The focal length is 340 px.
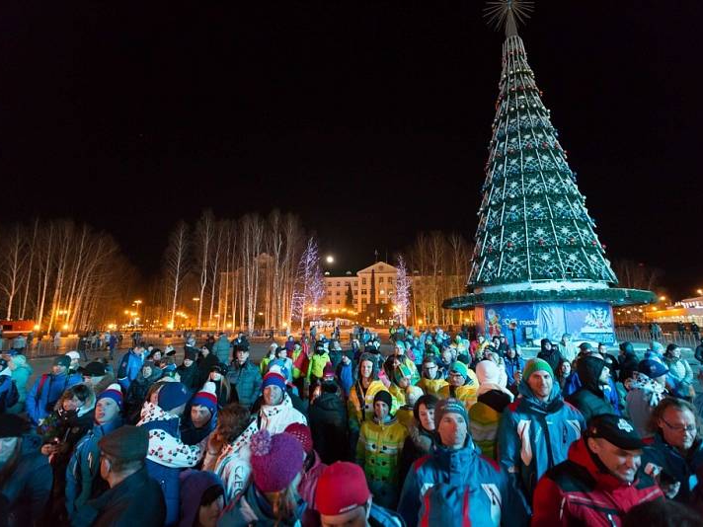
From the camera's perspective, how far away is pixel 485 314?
2219cm

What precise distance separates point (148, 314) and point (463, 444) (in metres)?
77.0

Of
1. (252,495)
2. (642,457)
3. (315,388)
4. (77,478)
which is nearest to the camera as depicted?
(252,495)

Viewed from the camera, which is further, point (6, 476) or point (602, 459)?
point (6, 476)

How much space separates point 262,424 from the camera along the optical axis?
133 inches

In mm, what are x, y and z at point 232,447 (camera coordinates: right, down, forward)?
(-940, 1469, 2741)

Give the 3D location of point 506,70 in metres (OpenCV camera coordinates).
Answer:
(11.70, -14.52, 25.08)

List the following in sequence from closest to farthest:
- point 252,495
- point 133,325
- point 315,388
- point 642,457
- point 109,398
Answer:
point 252,495 < point 642,457 < point 109,398 < point 315,388 < point 133,325

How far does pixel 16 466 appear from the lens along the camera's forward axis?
266 cm

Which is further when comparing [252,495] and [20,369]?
[20,369]

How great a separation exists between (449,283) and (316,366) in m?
38.6

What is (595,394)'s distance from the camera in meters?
3.72

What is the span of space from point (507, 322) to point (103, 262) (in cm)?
4187

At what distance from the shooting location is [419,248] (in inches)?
1821

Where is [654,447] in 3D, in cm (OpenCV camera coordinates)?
(224, 136, 241)

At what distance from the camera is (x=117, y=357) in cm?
1948

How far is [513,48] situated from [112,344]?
33948mm

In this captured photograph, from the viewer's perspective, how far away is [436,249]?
44.2m

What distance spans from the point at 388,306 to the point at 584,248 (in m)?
41.8

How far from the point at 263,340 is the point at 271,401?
86.3 ft

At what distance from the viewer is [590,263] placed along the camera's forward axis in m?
19.2

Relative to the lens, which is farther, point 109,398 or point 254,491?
point 109,398

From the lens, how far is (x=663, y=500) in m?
1.15
